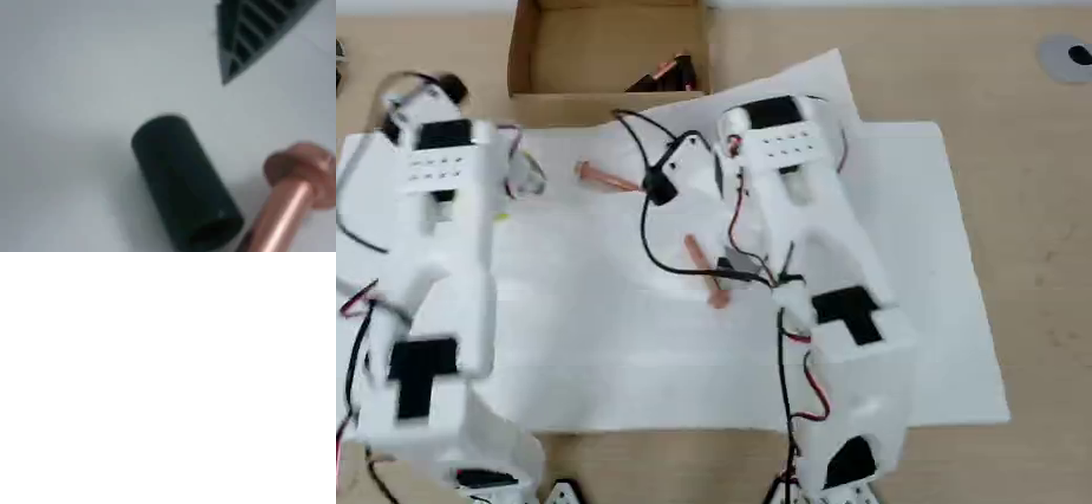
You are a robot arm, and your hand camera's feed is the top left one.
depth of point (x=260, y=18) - 6 cm
